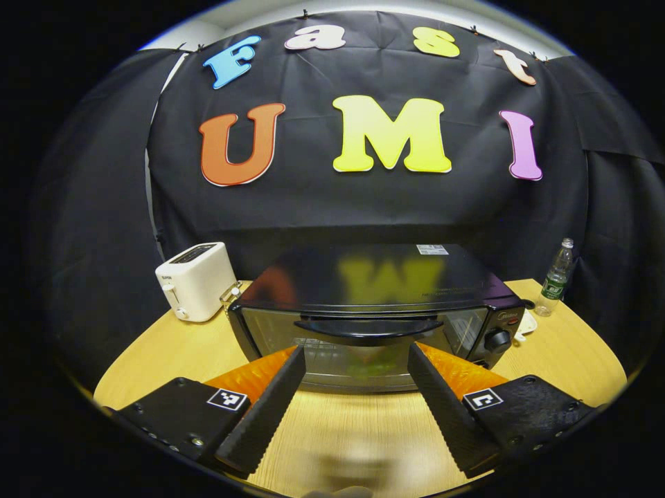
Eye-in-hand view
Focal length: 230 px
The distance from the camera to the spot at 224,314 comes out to 45.0 cm.
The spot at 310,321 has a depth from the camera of 18.5 cm.
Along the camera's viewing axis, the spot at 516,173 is 45.0 cm out.
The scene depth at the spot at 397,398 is 22.8 cm.
